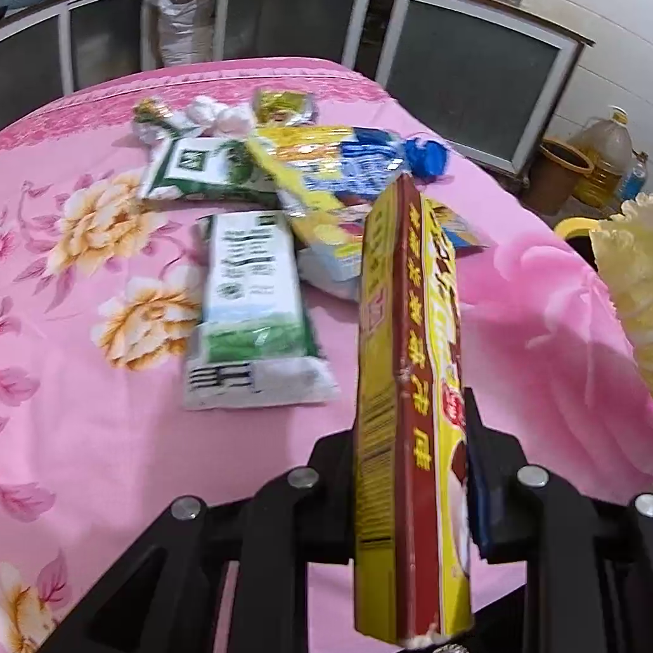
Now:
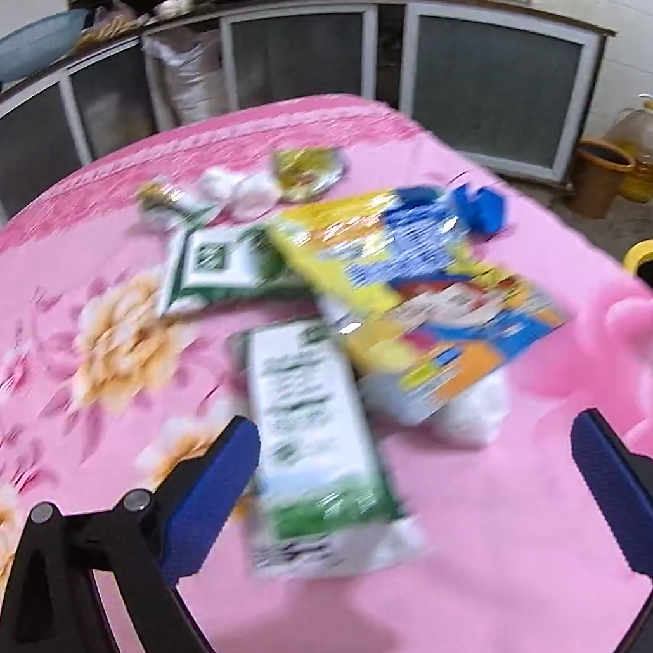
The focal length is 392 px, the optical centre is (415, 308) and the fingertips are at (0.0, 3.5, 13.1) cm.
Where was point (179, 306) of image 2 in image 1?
[158, 193]
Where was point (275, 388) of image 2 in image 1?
[230, 249]
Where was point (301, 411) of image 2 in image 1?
[248, 265]
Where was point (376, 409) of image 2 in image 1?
[309, 279]
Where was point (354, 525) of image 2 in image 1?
[276, 355]
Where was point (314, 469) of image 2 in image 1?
[251, 305]
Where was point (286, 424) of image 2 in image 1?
[234, 273]
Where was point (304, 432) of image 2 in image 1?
[248, 279]
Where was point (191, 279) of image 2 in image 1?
[172, 173]
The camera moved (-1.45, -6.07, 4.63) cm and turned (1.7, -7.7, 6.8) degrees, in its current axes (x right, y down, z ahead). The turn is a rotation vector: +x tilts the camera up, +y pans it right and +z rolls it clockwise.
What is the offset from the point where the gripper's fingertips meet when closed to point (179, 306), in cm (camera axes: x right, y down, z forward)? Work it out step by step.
Same point in image 1: (158, 193)
Lens distortion: too large to triangulate
Estimated depth ≈ 23.8 cm
Right of the camera ≈ -16.5 cm
Down from the camera ≈ -0.1 cm
From the fingertips = (right, down, depth) − fingertips = (-16.5, -0.1, 23.8) − (0.0, 3.5, 13.1) = (-16.5, -3.6, 10.7) cm
If I closed now, would that point be between the fingertips? no
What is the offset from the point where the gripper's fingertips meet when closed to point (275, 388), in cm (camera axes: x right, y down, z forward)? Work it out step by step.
Same point in image 1: (230, 249)
Lens distortion: too large to triangulate
Estimated depth ≈ 19.5 cm
Right of the camera ≈ -7.4 cm
Down from the camera ≈ 4.2 cm
From the fingertips = (right, down, depth) − fingertips = (-7.4, 4.2, 19.5) − (0.0, 3.5, 13.1) = (-7.4, 0.7, 6.4) cm
If I closed now, would that point be between the fingertips? no
